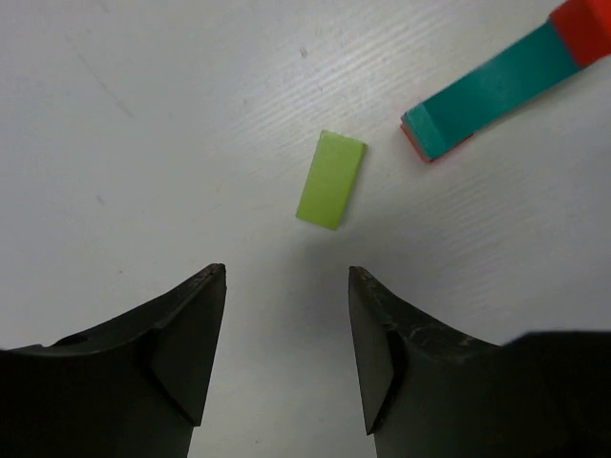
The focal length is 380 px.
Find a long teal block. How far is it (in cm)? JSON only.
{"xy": [492, 91], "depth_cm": 16.4}
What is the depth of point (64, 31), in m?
0.23
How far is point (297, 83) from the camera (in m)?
0.22
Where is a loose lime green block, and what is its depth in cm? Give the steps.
Pixel: (330, 179)
Endpoints: (317, 224), (345, 136)
Size in pixels = sqrt((345 - 317)^2 + (224 - 136)^2) = 92 px
Physical size: about 4.9 cm
Depth = focal length * physical size / size in pixels = 380 * 4.9 / 92 = 20.2 cm
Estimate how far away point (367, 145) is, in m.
0.22
